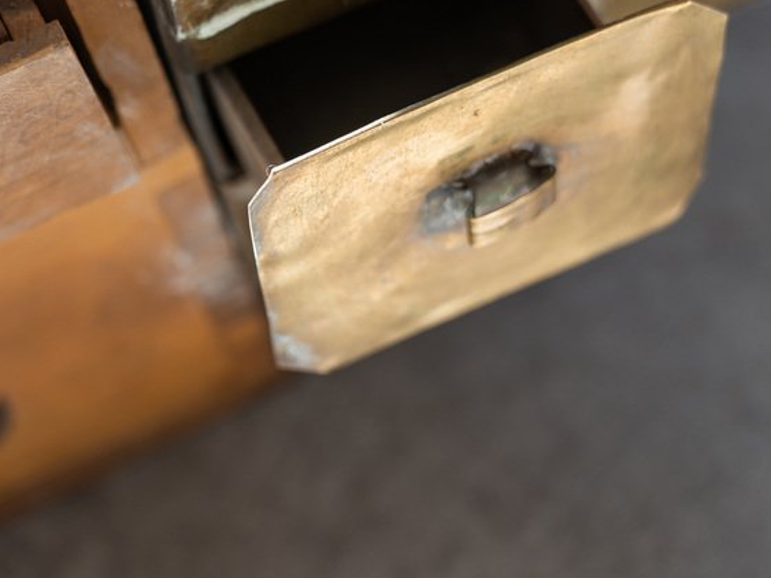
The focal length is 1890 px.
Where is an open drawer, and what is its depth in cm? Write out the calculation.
Position in the image: (460, 149)
Edges: (251, 232), (719, 47)
Size in the image = √((719 − 251)² + (232 − 47)²) = 503 px
True size ≈ 11.8 cm
Depth = focal length × true size ÷ size in the image = 1890 × 11.8 ÷ 503 = 44.3 cm
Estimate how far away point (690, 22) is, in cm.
41.4
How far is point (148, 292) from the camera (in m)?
0.557
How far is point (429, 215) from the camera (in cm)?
43.4
